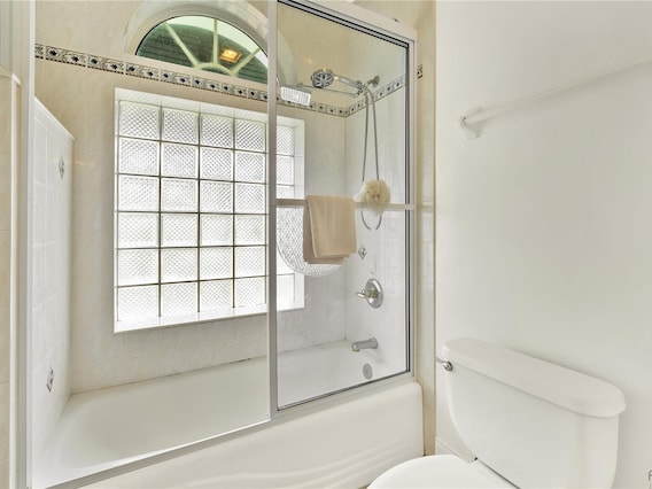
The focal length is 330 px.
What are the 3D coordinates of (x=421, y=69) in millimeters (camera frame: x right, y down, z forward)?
(468, -848, 1562)

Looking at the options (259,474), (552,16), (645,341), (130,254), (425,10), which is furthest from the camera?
(130,254)

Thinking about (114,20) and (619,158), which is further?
(114,20)

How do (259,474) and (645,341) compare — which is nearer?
(645,341)

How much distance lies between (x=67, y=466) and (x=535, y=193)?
1.85m

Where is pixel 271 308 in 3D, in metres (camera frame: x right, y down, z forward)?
(-0.21, 0.25, 1.28)

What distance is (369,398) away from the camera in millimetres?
1424

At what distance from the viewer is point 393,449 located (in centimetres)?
145

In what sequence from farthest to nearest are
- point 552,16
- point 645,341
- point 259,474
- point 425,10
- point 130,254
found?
point 130,254, point 425,10, point 259,474, point 552,16, point 645,341

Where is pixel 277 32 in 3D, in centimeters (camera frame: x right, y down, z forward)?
(-18, -82, 127)

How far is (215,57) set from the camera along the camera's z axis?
2046 millimetres

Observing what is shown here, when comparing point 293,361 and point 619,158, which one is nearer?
point 619,158

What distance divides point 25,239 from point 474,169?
4.96 feet

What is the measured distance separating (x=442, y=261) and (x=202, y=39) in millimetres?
1923

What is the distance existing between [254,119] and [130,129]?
0.70 meters

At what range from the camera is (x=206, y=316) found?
2.00 m

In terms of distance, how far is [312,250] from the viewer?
1.34m

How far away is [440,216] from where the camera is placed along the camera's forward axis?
1.47 metres

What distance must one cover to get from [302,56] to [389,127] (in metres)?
0.50

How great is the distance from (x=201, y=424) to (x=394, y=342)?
42.3 inches

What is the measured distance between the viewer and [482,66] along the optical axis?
1.24 meters

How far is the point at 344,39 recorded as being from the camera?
142 centimetres

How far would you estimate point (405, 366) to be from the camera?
5.22ft
